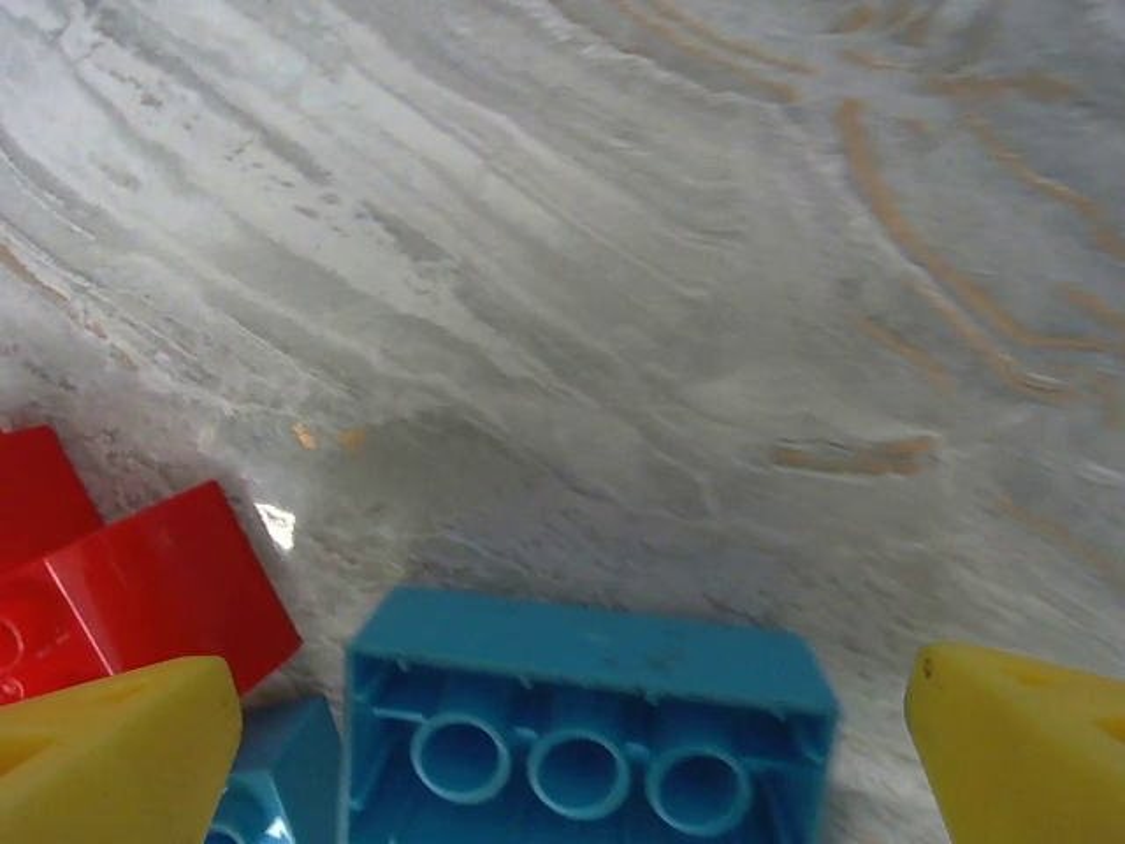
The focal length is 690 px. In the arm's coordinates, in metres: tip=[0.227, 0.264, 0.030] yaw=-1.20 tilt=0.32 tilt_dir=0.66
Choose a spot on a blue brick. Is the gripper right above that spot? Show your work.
Blue brick: pixel (510, 721)
Where the gripper would land: (572, 682)
Offset right in the image ≈ -0.008 m
Offset up in the image ≈ -0.004 m
Image right, in the arm's axes = (cos(yaw), sin(yaw)) = (cos(-1.20), sin(-1.20)) = (0.362, -0.932)
Image up, in the arm's axes = (-sin(yaw), cos(yaw)) = (0.932, 0.362)
Move = offset right × image right + offset up × image up = -0.008 × (0.362, -0.932) + (-0.004) × (0.932, 0.362) = (-0.007, 0.006) m
Goal = tip + move = (0.227, 0.264) + (-0.007, 0.006) = (0.220, 0.270) m
Length of the move = √((-0.007)² + 0.006²) = 0.009 m
Lined up (within 0.02 m)? 0.009 < 0.02, so yes
